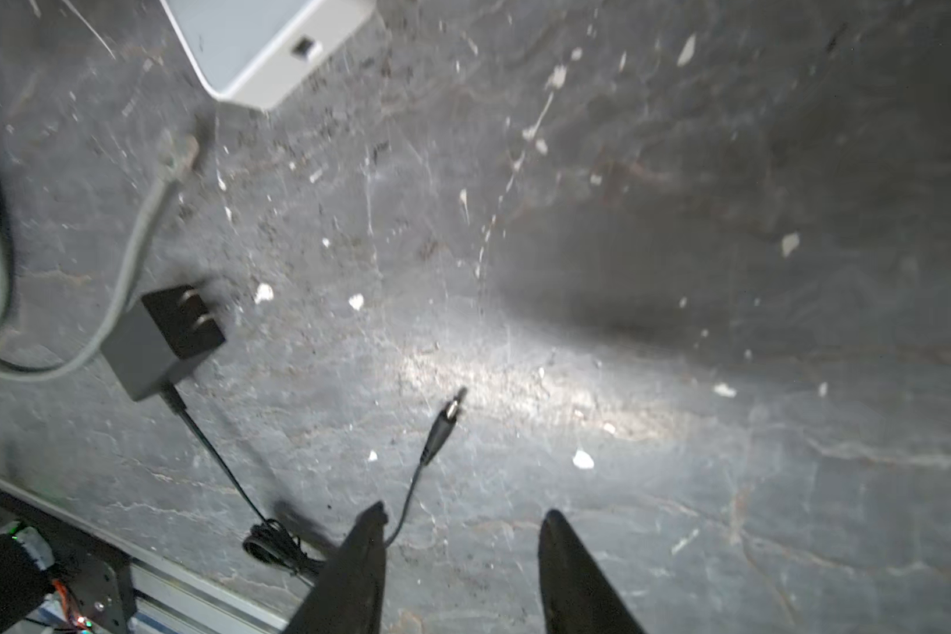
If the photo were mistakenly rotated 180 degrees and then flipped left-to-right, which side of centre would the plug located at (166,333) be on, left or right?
left
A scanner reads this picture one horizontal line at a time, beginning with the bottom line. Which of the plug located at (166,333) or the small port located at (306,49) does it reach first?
the plug
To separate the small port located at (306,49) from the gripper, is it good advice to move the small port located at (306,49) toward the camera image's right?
no
